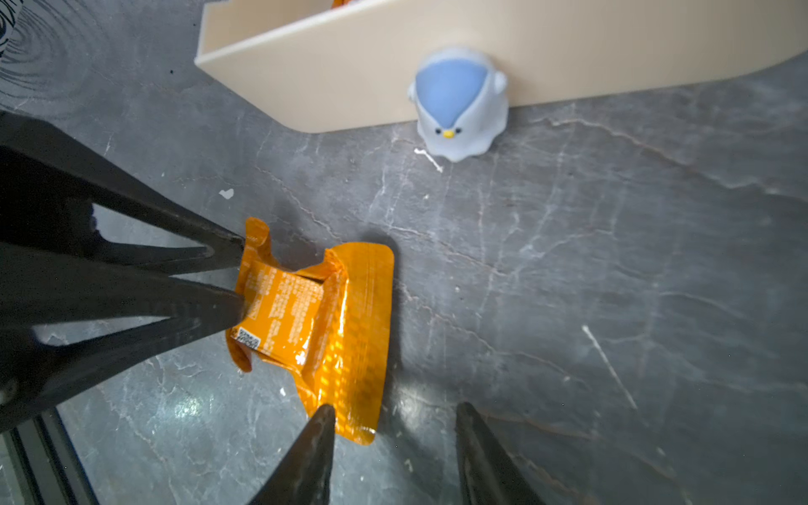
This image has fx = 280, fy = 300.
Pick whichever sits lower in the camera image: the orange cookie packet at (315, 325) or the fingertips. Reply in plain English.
The fingertips are lower in the camera image.
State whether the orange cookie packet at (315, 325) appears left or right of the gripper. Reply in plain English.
From the hand's current position, the orange cookie packet at (315, 325) is to the left.
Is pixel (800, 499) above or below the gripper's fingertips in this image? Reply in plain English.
In the image, pixel (800, 499) is below the gripper's fingertips.
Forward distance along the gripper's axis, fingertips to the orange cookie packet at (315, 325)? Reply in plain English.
For the fingertips to be even with the orange cookie packet at (315, 325), the arm must advance 2.1 cm.
